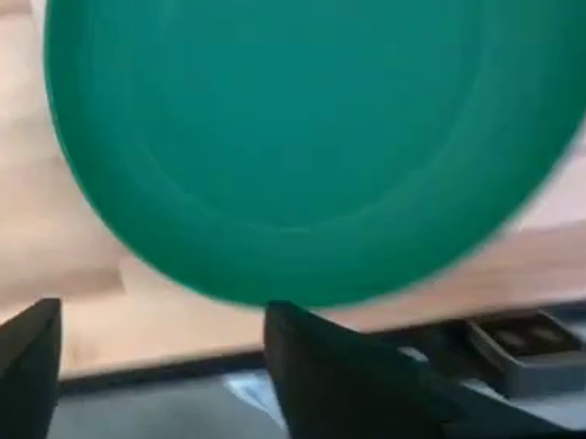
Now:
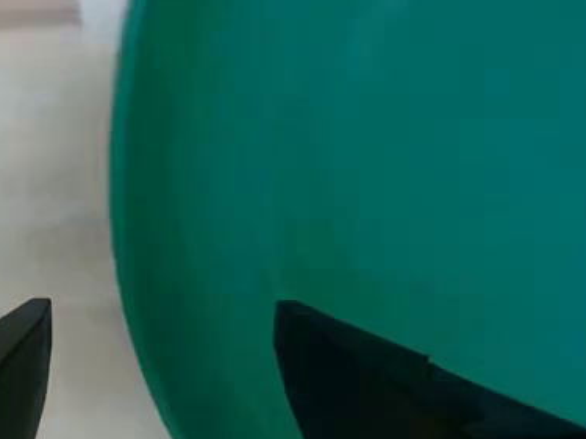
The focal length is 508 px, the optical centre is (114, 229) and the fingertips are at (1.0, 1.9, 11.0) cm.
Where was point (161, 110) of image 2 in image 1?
[69, 53]
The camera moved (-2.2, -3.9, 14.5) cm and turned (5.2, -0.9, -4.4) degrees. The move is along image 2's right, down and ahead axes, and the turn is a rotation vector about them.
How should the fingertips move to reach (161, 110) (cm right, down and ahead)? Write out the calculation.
Match in image 1: (69, 53)
Lens distortion: small
Corrected for the turn = (69, 53) rotated by (-5.2, 0.9, 4.4) degrees = (90, 101)
Disparity in x = 90 - 161 = -71 px
Pixels from centre = 90 - 114 = -24 px
Depth = (focal length * move right - pixels from centre * move ahead) / disparity = (508 * (-2.2) - (-24) * 14.5) / (-71) = (-1117.6 - (-348)) / (-71) = -769.6 / (-71) = 10.8 cm
Right of the camera = (x - centre x) * depth / focal length = (161 - 114) * 10.8 / 508 = 1.0 cm
Down from the camera = (y - centre y) * depth / focal length = (110 - 229) * 10.8 / 508 = -2.5 cm
Offset = (right, down, depth) - fingertips = (1.0, -2.5, 10.8) - (1.0, 1.9, 11.0) = (0.0, -4.4, -0.2) cm
Would the fingertips close on that exact spot? no
